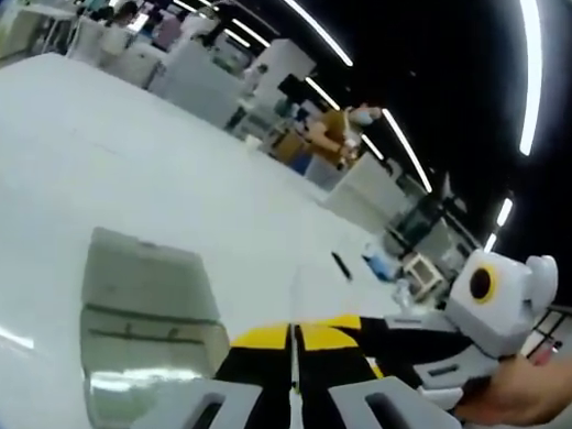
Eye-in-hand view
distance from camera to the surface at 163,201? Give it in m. approx. 0.406 metres
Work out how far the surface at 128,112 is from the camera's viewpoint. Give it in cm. approx. 55.3 centimetres
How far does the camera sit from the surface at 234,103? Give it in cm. approx. 123.6 centimetres
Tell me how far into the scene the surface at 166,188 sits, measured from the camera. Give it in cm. approx. 44.3 centimetres
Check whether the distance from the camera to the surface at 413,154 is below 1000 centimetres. yes
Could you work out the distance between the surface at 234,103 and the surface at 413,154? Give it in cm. approx. 474.6 centimetres
